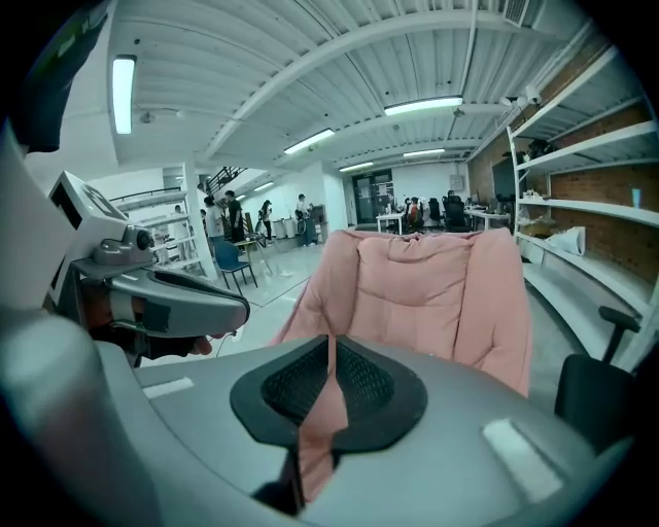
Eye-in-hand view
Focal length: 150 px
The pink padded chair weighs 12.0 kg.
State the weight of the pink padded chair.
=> 12.0 kg
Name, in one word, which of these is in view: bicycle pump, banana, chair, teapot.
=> Chair
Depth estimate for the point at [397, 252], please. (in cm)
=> 47.9
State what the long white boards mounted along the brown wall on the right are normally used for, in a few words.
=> Storing things on
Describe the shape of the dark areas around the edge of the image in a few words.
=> Rounded dark corners from a fisheye lens
